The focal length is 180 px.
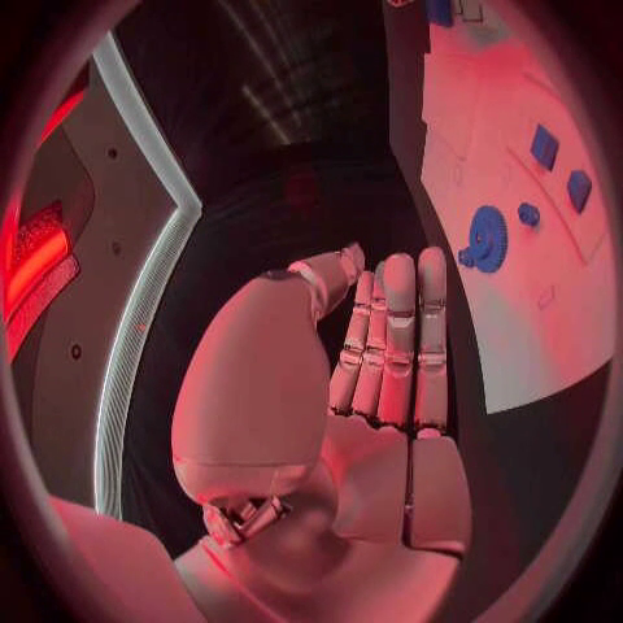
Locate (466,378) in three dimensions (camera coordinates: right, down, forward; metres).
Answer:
(0.235, 0.082, 0.202)

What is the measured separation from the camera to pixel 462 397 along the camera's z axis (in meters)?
0.208

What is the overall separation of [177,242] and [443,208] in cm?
179.5

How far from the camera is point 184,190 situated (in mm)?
1392

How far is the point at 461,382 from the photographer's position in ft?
0.715

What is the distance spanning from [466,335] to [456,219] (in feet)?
0.465

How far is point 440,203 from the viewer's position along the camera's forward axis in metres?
0.248

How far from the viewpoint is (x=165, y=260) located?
114.2cm

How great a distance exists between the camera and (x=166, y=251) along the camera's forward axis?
1.161 meters

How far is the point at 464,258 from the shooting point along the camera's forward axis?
0.559 ft

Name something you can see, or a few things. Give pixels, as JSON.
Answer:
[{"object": "small blue peg", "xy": [528, 214]}, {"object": "gear", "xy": [487, 239]}]

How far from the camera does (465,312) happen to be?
0.695ft

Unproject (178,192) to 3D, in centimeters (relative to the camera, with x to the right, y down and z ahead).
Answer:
(-136.2, -96.0, 132.5)
